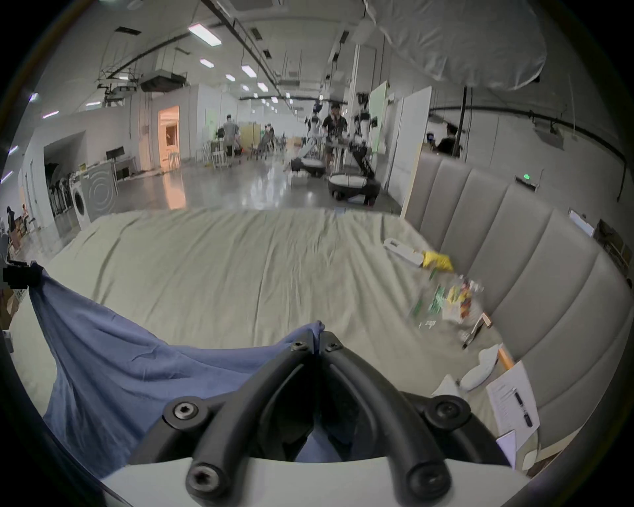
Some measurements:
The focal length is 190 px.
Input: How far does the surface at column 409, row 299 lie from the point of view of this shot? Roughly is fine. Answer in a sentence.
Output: It's roughly 419 millimetres from the lens.
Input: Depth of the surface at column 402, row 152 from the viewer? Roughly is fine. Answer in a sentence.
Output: Its depth is about 2419 millimetres.
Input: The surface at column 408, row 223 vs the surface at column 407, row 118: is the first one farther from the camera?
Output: no
